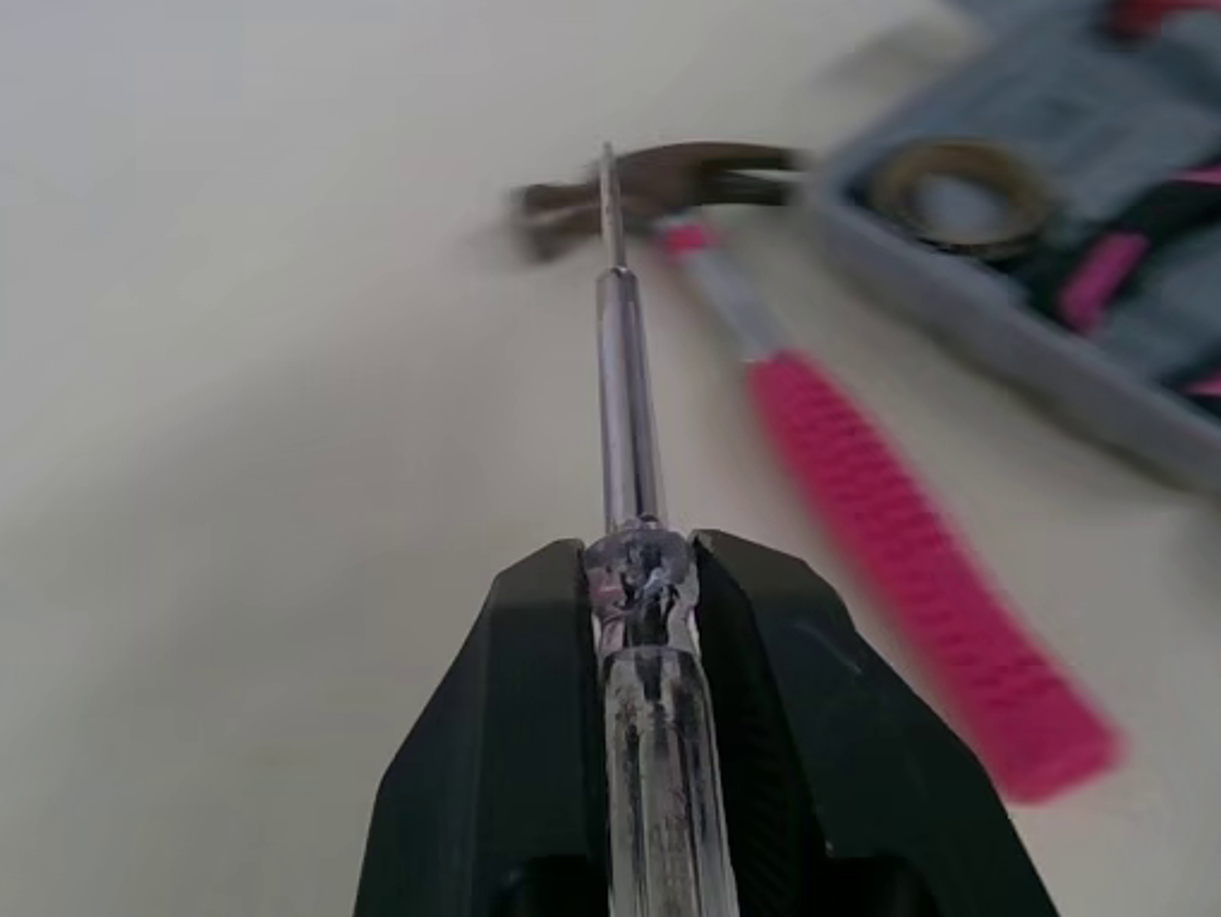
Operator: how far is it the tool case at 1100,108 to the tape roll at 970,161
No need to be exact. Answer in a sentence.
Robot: The distance is about 4 cm.
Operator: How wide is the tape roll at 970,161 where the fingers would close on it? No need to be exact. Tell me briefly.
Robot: Something like 4 cm.
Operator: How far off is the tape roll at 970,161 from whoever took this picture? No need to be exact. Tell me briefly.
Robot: Estimated at 22 cm.
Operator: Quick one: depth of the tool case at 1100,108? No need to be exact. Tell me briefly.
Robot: 23 cm from the camera.
